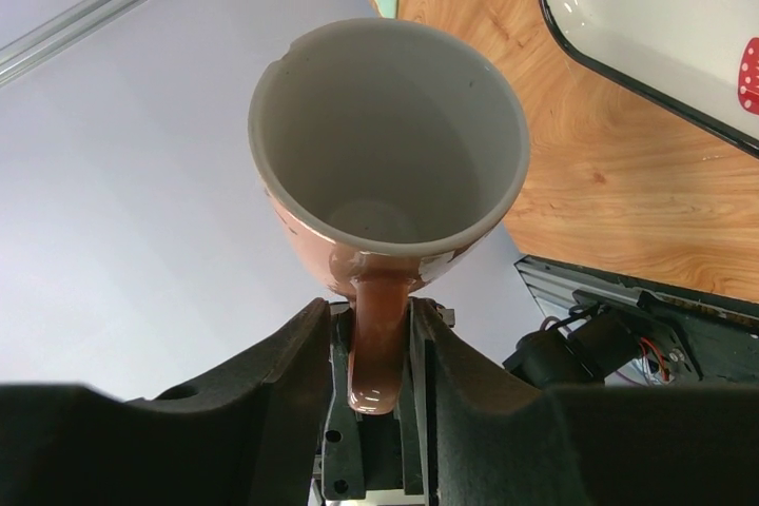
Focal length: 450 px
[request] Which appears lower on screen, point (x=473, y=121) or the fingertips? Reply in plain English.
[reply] In the camera image, the fingertips appear lower than point (x=473, y=121).
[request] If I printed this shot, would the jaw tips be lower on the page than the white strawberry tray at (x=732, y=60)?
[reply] Yes.
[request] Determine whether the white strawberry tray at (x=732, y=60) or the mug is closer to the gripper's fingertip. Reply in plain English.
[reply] The jaws are nearer to one of the white strawberry tray and the mug, namely the mug.
